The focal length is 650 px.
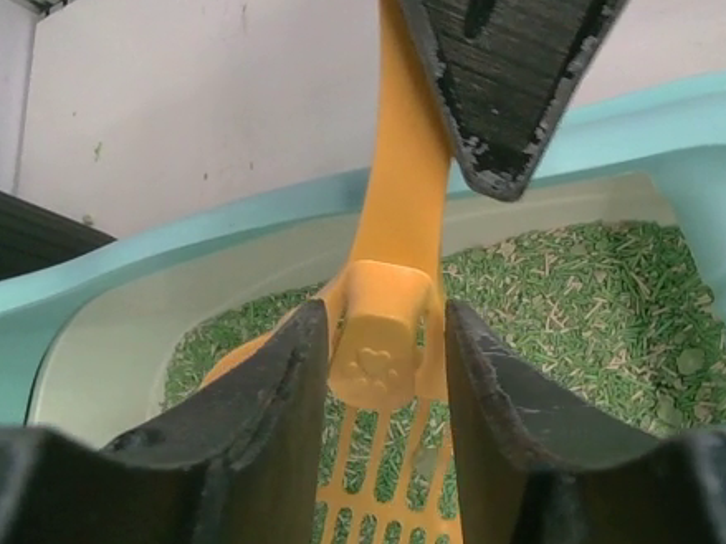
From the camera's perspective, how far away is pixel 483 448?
0.07 m

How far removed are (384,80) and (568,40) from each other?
0.04 meters

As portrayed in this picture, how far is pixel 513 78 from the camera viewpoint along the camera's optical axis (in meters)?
0.12

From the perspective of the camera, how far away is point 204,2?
0.55m

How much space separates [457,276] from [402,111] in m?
0.23

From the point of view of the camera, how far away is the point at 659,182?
0.749ft

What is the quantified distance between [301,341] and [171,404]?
358mm

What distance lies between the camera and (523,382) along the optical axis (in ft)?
0.31

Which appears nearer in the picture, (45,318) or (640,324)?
(640,324)

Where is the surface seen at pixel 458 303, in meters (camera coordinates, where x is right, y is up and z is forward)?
(0.021, -0.007, 0.141)

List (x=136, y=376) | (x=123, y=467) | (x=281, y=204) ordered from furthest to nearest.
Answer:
(x=136, y=376) → (x=281, y=204) → (x=123, y=467)

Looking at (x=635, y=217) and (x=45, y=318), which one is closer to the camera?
(x=635, y=217)

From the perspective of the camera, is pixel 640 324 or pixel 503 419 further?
pixel 640 324

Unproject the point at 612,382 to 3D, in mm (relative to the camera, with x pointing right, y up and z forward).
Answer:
(119, -53, 303)

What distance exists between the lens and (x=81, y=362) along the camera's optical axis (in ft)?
1.33

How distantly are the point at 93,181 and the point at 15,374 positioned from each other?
0.25m

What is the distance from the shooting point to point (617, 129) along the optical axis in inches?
8.81

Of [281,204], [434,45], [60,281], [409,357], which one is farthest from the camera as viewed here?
[60,281]

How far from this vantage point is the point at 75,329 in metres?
0.39

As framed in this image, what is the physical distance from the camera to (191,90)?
0.53 m

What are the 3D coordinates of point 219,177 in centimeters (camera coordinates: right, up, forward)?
(-10.8, 7.1, 48.8)

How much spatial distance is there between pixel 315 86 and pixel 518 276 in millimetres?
215

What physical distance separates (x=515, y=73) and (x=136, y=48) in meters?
0.55
